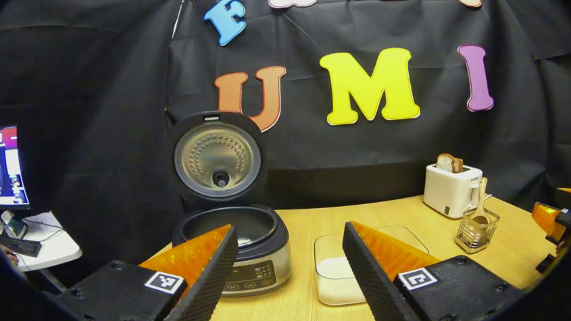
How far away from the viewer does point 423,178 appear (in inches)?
25.38

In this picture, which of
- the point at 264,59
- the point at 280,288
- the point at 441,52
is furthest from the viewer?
the point at 264,59

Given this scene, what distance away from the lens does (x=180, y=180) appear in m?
0.44

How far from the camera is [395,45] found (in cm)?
55.4

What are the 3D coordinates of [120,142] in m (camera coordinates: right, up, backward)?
(-0.706, 0.060, -0.717)

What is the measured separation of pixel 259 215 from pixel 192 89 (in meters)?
0.73

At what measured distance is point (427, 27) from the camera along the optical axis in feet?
1.59

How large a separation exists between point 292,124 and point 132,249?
3.181 ft

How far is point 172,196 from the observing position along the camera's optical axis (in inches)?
35.87

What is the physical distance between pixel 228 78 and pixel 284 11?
40.6 cm

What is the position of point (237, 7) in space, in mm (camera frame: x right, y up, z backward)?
(-235, 793, -736)

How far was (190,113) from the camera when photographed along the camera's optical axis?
2.777 ft

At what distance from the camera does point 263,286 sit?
30.3 cm

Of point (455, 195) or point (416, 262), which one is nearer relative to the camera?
point (416, 262)

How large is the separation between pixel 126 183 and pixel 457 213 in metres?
1.19

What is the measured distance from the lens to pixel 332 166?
0.73 m

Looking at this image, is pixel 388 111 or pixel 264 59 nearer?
pixel 388 111
